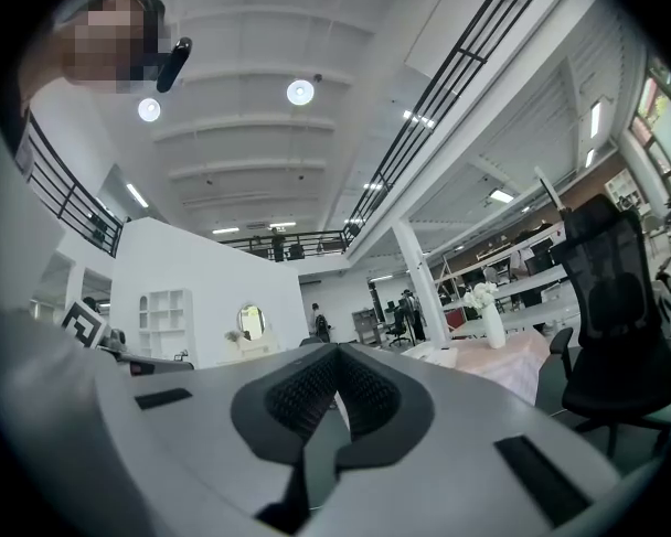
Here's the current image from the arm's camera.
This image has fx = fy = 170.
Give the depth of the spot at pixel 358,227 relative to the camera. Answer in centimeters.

496.4 cm

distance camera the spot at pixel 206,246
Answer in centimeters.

263.9 cm

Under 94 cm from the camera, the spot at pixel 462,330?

no

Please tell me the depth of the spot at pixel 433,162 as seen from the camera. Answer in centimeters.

178.7 cm

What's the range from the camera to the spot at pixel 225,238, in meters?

7.528 m

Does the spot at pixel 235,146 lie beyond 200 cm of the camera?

yes

